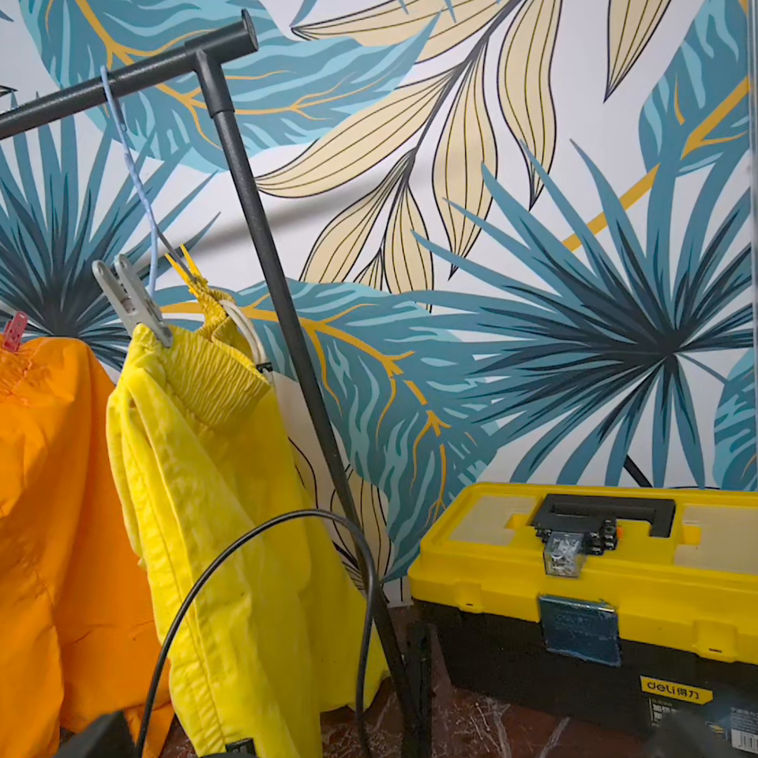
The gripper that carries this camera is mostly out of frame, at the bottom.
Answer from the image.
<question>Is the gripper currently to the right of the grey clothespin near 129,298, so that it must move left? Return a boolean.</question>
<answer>true</answer>
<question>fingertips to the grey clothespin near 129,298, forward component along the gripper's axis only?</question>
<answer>244 millimetres</answer>
